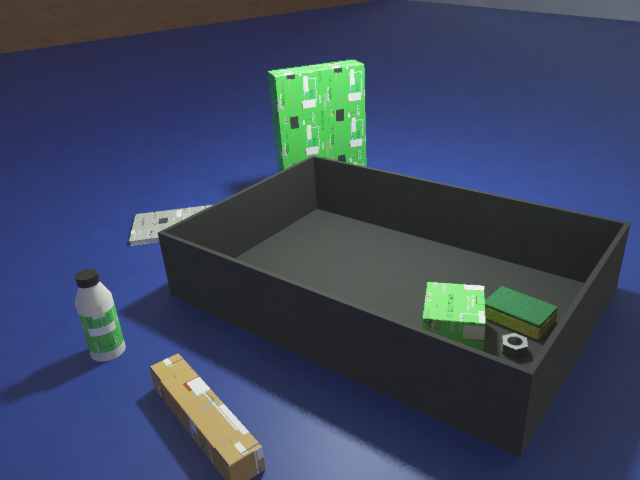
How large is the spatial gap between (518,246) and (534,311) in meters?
0.178

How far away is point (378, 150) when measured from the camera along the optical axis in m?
1.556

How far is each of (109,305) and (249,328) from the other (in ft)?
0.664

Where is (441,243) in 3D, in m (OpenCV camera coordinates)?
(0.225, 0.006, 1.085)

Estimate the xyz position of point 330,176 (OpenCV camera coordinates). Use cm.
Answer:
(2.1, -12.9, 118.8)

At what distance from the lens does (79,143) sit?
1.763 meters

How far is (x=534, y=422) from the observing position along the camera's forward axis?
665mm

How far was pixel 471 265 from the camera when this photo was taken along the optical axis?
1.010 meters

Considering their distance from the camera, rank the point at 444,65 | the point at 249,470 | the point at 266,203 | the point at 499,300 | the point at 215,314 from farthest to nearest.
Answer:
the point at 444,65 → the point at 266,203 → the point at 215,314 → the point at 499,300 → the point at 249,470

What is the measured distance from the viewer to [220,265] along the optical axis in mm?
860

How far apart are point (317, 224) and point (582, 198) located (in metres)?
0.558

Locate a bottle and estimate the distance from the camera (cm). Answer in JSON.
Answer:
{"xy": [98, 317], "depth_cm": 81.0}

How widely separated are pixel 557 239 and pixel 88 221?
94.2cm

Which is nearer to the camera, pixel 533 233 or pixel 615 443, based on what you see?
pixel 615 443

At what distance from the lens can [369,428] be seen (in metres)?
0.702

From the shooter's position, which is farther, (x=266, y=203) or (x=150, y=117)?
(x=150, y=117)

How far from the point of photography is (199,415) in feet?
2.251

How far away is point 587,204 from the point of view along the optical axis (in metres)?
1.199
